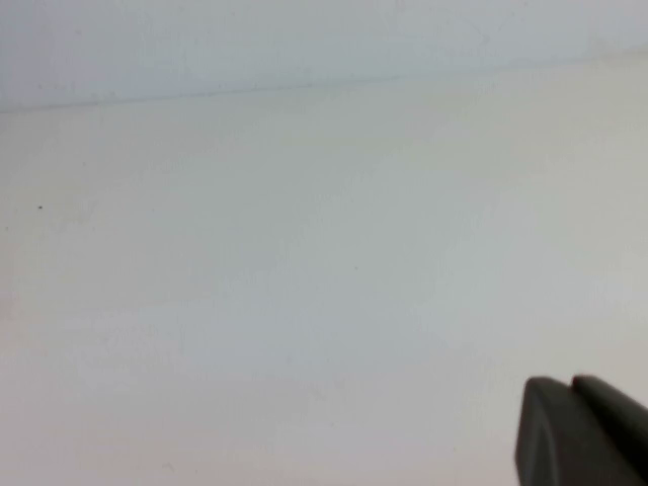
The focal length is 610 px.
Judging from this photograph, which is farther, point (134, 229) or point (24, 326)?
point (134, 229)

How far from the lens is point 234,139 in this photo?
0.501 metres

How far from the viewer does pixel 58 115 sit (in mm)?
546

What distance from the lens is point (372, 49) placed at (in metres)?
0.570

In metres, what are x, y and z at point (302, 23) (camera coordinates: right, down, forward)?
(-0.015, -0.211, 0.548)

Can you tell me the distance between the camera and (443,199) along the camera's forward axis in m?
0.422

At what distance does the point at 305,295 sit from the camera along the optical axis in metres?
0.353

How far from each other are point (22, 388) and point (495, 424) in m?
0.231

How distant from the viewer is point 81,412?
0.296 meters

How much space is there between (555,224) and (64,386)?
0.307 m

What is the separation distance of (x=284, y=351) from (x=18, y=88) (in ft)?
1.307

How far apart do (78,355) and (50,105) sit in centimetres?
32.9

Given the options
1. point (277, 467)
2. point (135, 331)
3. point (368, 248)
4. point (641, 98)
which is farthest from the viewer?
point (641, 98)

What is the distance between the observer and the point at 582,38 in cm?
58.7

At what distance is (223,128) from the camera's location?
1.692 feet

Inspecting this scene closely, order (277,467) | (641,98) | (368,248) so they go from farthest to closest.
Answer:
(641,98) → (368,248) → (277,467)

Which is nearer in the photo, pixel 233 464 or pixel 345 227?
pixel 233 464

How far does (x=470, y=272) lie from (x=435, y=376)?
0.275ft

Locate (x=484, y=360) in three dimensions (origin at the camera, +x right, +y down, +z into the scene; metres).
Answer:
(0.084, 0.052, 0.310)

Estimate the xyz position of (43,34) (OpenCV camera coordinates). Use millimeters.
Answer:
(-237, -193, 527)

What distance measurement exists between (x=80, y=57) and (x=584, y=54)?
1.548 feet

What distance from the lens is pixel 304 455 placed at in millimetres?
273

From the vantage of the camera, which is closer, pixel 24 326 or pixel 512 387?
pixel 512 387
